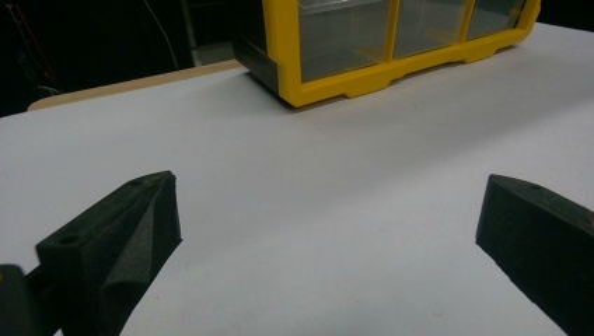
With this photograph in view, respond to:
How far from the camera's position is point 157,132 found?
291 millimetres

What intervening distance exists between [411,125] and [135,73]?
1.172m

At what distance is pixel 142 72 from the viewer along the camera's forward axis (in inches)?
45.56

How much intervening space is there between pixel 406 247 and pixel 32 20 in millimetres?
1333

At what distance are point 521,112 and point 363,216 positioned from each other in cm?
21.9

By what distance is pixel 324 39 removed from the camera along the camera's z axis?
288mm

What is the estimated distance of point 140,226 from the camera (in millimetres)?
71

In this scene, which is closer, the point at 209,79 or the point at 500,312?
the point at 500,312

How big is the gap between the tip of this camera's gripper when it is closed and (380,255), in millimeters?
85

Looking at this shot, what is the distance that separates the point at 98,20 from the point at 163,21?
205 mm

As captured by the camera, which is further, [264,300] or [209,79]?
[209,79]

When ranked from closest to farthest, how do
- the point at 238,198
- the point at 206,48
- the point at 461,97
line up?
the point at 238,198 → the point at 461,97 → the point at 206,48

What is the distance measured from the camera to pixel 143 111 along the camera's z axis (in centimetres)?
32.7

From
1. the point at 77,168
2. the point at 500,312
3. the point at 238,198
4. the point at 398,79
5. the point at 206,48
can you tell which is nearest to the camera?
the point at 500,312

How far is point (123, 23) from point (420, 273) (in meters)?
1.245

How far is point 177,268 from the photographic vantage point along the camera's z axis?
6.77 inches

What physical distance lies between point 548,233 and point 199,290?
151 millimetres

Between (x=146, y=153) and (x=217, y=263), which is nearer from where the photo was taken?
(x=217, y=263)

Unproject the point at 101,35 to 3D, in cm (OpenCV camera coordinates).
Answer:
(-67.9, -46.2, 105.2)

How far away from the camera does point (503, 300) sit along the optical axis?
0.150 m

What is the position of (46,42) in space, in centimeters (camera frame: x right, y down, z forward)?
(-84.6, -42.5, 102.3)

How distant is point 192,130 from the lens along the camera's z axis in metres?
0.292

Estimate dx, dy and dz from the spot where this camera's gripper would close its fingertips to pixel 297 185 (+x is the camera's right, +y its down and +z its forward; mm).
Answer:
(-9, 7, 113)

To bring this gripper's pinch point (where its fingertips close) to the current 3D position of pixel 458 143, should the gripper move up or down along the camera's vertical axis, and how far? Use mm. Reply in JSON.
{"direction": "up", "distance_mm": 27}

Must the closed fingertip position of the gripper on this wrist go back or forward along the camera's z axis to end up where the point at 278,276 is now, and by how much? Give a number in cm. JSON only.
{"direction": "forward", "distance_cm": 5.3}

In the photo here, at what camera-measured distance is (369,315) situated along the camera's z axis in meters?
0.147

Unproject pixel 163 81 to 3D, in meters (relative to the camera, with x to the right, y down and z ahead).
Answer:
(-0.176, -0.114, 0.402)
